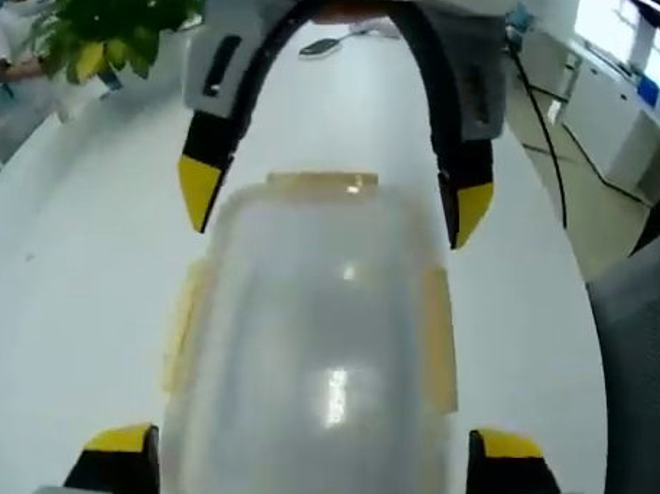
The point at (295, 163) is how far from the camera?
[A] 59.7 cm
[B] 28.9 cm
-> [B] 28.9 cm
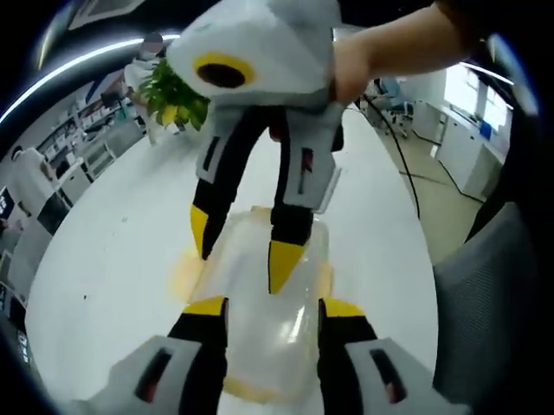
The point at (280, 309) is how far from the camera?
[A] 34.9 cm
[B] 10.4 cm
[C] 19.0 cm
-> [C] 19.0 cm
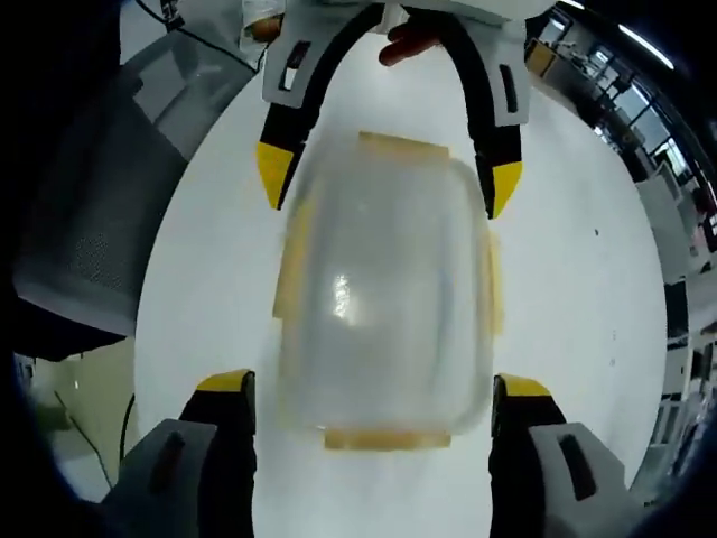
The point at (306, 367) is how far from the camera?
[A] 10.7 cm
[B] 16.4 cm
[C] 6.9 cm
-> [B] 16.4 cm
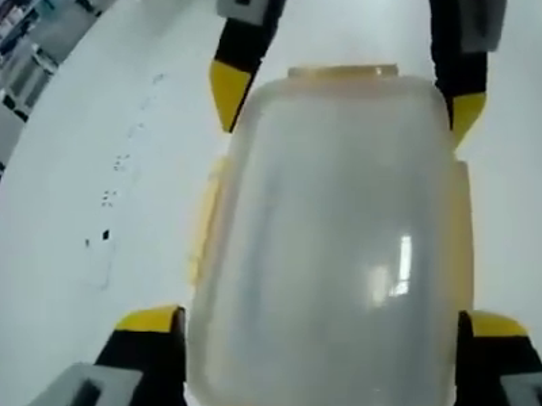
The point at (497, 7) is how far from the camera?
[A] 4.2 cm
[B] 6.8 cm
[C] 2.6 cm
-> [B] 6.8 cm
